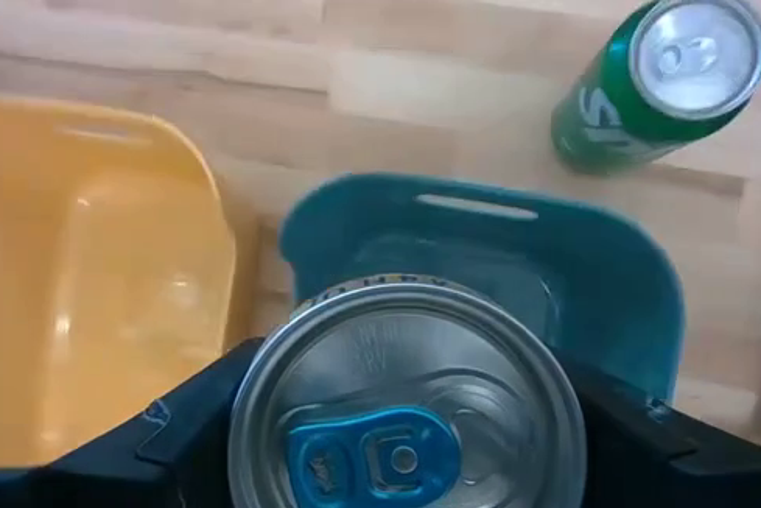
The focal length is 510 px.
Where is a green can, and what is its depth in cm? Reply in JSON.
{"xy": [660, 81], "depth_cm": 21.0}
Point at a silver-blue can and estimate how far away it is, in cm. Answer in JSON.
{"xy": [408, 429], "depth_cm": 7.9}
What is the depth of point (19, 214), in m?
0.337
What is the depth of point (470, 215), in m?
0.274
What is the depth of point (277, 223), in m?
0.363
